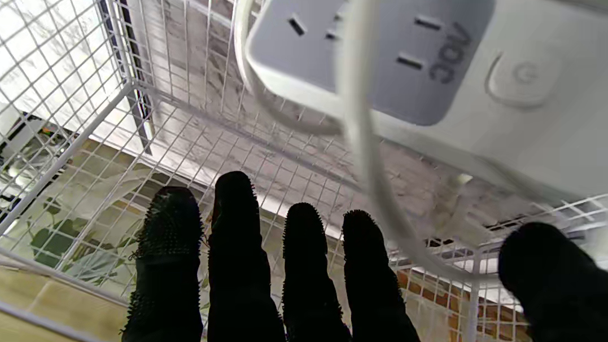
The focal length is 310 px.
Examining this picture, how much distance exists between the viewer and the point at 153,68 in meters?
0.260

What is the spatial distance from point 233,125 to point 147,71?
0.082m

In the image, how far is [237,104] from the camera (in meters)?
0.261

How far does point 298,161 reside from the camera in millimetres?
302

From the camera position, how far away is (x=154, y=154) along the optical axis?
1.417 ft

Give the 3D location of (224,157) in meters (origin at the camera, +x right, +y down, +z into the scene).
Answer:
(-0.092, -0.015, 0.364)

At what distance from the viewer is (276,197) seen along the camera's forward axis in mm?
410

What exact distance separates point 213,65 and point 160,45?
0.140 ft

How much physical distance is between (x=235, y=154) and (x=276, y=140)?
8.0cm

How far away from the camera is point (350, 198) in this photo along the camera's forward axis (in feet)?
1.115

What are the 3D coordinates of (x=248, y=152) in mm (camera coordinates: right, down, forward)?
(-59, -19, 331)

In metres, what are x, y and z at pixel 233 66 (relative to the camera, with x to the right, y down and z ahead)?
(-0.050, -0.075, 0.223)

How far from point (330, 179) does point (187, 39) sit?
0.168 metres

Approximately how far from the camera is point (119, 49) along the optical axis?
0.228 m

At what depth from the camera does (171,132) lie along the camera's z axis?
14.01 inches

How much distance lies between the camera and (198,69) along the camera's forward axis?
240mm

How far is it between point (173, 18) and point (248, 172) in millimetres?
203
